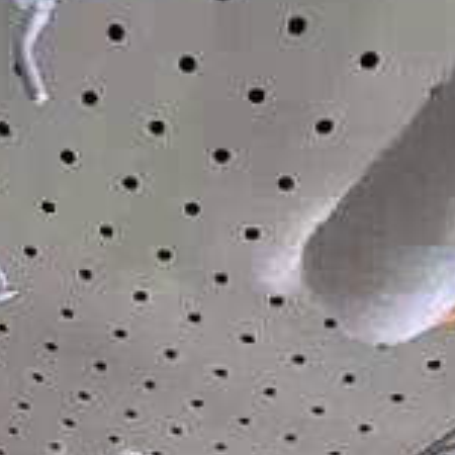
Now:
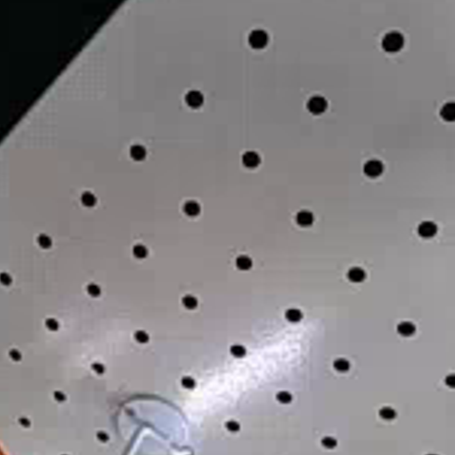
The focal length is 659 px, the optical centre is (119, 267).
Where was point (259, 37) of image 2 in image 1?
out of view
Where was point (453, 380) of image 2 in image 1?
[156, 127]
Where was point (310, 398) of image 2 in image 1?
[67, 199]
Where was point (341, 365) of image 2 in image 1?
[67, 157]
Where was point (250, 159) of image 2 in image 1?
out of view
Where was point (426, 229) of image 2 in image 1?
hidden
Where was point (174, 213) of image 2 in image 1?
out of view
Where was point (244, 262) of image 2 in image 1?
out of view
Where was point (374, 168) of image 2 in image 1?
out of view
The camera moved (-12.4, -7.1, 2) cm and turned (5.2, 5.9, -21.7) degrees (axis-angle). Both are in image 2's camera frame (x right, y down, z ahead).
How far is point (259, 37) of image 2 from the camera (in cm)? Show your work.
Same point in image 1: out of view, so can't triangulate
Depth by eye ≈ 21.5 cm
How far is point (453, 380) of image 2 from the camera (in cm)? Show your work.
Same point in image 1: (156, 127)
Lens distortion: small
Corrected for the turn = (156, 127) rotated by (-5.2, -5.9, 21.7) degrees = (127, 198)
Parallax in x = 127 - 453 = -326 px
Pixels from centre = 127 - 119 = 8 px
Depth = (focal length × move right - pixels from centre × move ahead) / parallax = (659 × (-12.4) - 8 × 2) / (-326) = (-8171.6 - 16) / (-326) = -8187.6 / (-326) = 25.1 cm
